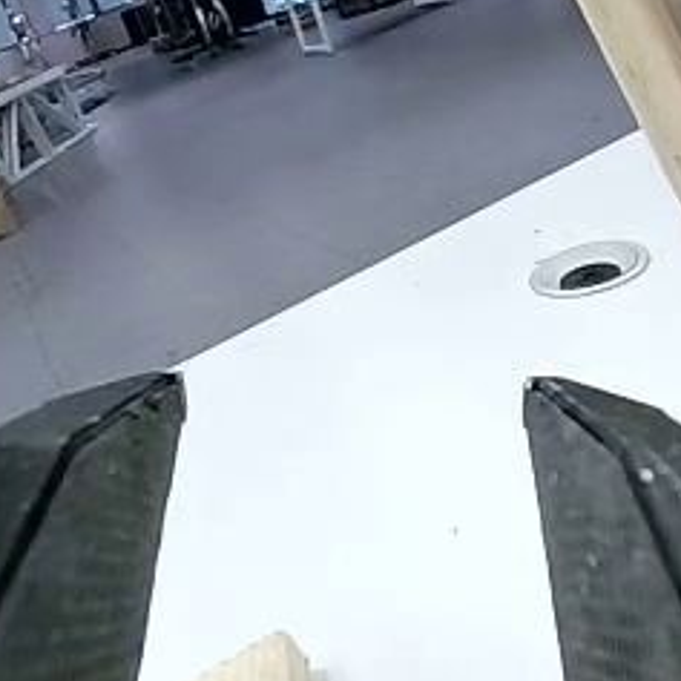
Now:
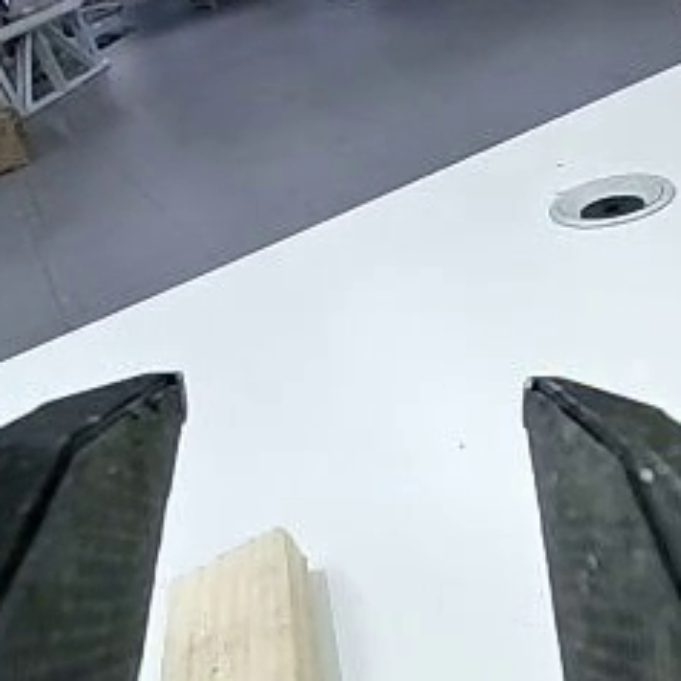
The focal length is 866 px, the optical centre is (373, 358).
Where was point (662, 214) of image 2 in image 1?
[638, 281]
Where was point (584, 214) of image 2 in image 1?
[563, 283]
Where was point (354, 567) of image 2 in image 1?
[355, 663]
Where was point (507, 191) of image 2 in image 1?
[487, 260]
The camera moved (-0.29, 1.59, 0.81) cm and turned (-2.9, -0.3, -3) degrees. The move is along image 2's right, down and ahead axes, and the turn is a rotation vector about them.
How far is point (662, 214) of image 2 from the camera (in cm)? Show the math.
Match in image 1: (638, 281)
Lens distortion: small
Without the rotation = (638, 281) rotated by (2.9, 0.3, 3) degrees = (649, 251)
Parallax in y = 251 − 214 = 37 px
Pixels from centre = 251 − 358 = -107 px
Depth = (focal length × move down − pixels from centre × move ahead) ÷ parallax = (866 × 1.59 − (-107) × 0.81) ÷ 37 = (1376.94 − (-86.67)) ÷ 37 = 1463.61 ÷ 37 = 39.6 cm
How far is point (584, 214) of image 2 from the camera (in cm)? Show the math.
Match in image 1: (563, 283)
Lens distortion: small
Without the rotation = (563, 283) rotated by (2.9, 0.3, 3) degrees = (574, 249)
Parallax in y = 249 − 214 = 35 px
Pixels from centre = 249 − 358 = -109 px
Depth = (focal length × move down − pixels from centre × move ahead) ÷ parallax = (866 × 1.59 − (-109) × 0.81) ÷ 35 = (1376.94 − (-88.29)) ÷ 35 = 1465.23 ÷ 35 = 41.9 cm
